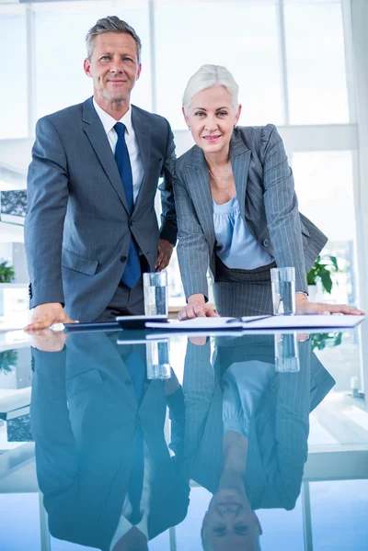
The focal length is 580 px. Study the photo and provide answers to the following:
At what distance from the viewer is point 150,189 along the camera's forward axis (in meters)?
1.96

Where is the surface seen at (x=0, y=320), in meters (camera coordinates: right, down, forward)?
(-1.46, 0.36, 4.64)

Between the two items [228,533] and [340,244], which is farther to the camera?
[340,244]

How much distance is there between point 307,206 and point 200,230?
5227 millimetres

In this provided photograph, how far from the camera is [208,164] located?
1912 millimetres

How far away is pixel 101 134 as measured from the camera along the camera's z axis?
188cm

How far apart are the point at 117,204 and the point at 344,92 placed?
602 cm

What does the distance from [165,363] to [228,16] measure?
710 cm

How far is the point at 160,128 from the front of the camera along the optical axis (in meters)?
2.11

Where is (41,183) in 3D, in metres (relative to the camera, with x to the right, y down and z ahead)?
(-0.43, -0.28, 1.79)

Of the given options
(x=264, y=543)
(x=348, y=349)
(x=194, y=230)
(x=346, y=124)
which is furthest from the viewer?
(x=346, y=124)

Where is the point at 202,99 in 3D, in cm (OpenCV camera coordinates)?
(6, -54, 179)

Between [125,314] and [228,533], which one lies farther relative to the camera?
[125,314]

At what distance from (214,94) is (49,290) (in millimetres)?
781

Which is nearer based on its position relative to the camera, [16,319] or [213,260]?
[213,260]

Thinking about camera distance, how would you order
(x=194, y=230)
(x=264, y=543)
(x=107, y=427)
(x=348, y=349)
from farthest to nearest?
(x=194, y=230)
(x=348, y=349)
(x=107, y=427)
(x=264, y=543)

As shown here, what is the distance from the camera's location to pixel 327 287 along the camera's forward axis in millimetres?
5777

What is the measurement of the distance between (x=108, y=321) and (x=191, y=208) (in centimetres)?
47

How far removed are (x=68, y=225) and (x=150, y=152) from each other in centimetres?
37

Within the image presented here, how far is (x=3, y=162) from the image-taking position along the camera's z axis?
6777 mm

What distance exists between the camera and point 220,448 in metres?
0.32

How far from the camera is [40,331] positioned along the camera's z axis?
4.77 feet

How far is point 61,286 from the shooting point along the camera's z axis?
1628 mm
